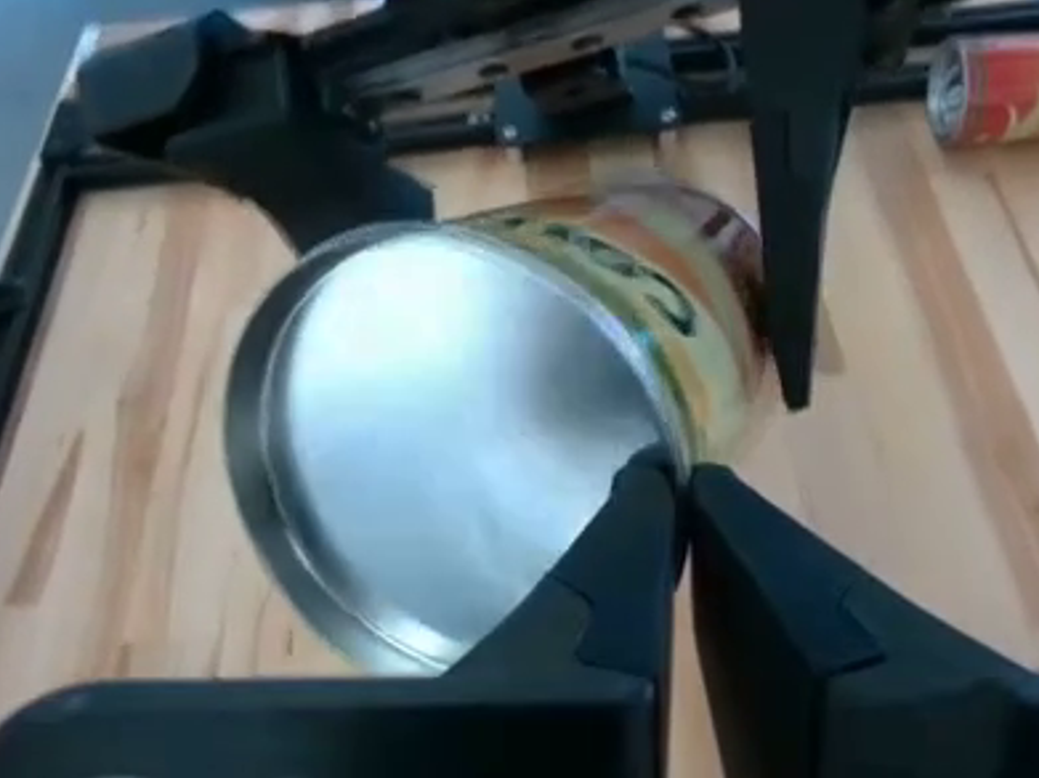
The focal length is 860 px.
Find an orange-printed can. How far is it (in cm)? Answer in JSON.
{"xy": [1019, 86], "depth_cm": 54.1}
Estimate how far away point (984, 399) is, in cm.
47.9
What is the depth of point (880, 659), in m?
0.060
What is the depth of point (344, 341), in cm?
13.1
